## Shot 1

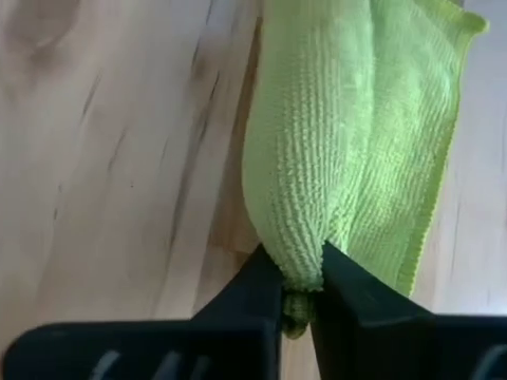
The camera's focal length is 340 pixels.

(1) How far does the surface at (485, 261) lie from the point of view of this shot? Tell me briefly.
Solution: Close to 12.8 cm.
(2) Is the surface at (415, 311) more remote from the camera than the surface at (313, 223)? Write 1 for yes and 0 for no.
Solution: 0
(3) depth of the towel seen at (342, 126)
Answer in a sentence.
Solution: The depth is 10.3 cm.
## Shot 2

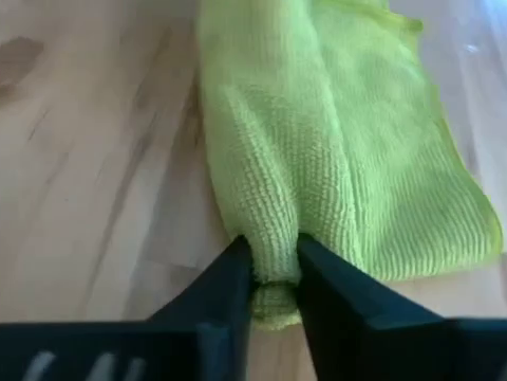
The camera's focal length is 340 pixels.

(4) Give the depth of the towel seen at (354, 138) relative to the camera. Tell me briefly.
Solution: Close to 14.0 cm.
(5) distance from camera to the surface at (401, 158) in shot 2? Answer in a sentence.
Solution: The camera is 14.3 cm from the surface at (401, 158) in shot 2.
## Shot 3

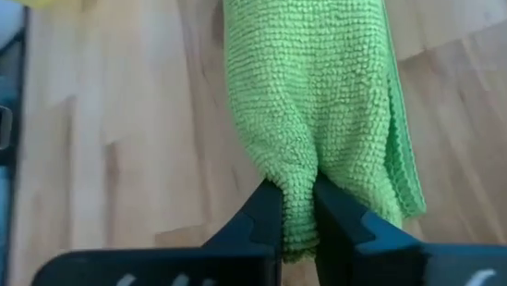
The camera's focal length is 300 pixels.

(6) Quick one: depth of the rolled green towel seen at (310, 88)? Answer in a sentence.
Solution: I'd estimate 9.5 cm.
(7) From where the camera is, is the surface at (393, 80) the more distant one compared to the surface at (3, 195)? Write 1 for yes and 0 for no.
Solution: 0
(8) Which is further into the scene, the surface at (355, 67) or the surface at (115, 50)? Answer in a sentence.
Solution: That would be the surface at (115, 50).
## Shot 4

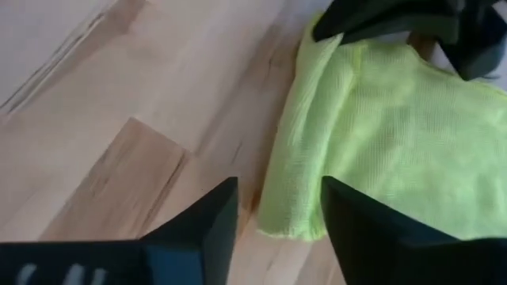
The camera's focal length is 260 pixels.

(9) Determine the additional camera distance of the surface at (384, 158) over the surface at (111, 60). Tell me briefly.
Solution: About 3.1 cm further away.
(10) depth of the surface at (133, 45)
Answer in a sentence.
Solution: It's roughly 14.3 cm from the lens.
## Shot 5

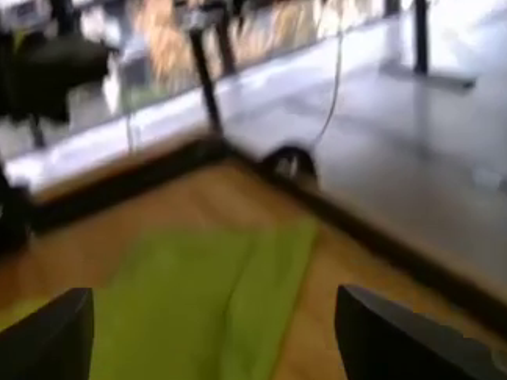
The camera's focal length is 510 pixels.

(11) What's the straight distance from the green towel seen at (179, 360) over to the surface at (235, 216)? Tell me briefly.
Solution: Roughly 24.4 cm.
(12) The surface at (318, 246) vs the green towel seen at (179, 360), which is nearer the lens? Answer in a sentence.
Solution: The nearer one is the green towel seen at (179, 360).
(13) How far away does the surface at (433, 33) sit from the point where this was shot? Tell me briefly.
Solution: Around 383.9 cm.
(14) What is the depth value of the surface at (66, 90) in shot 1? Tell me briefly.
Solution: 9.9 cm from the camera.
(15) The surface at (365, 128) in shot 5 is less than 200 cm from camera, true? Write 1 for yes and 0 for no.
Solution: 0
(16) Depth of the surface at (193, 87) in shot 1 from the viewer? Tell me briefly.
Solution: Roughly 10.8 cm from the viewpoint.
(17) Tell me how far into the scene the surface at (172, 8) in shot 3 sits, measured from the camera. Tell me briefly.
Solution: 15.3 cm, roughly.
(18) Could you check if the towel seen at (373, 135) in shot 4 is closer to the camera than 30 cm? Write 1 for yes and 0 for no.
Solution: 1
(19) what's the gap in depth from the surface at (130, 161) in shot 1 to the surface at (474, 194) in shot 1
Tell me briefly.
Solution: Close to 2.8 cm.
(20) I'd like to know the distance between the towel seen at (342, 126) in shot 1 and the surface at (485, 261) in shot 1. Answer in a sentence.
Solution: I get 8.1 cm.
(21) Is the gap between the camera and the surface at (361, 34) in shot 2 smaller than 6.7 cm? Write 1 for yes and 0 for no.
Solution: 0
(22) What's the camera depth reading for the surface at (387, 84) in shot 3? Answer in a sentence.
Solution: It's 8.8 cm away.
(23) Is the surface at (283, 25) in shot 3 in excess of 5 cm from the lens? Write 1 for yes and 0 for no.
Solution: 1
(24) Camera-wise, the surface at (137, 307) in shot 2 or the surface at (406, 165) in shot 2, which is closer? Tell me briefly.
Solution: Going with the surface at (137, 307) in shot 2.
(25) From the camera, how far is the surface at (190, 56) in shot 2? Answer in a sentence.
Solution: The depth is 14.0 cm.
